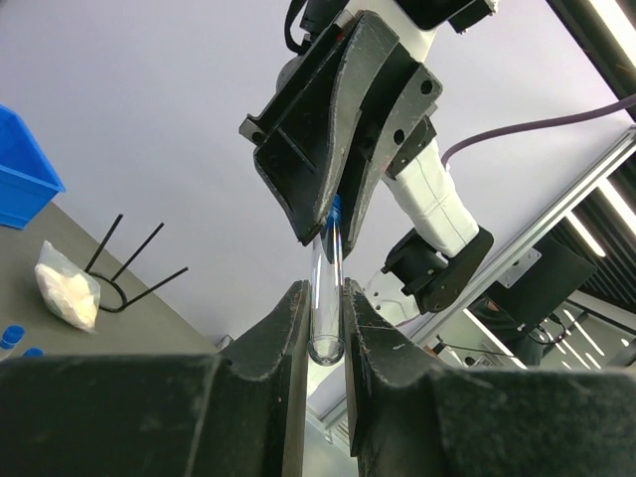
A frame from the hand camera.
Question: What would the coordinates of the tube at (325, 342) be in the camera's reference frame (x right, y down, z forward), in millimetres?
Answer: (1, 32, 121)

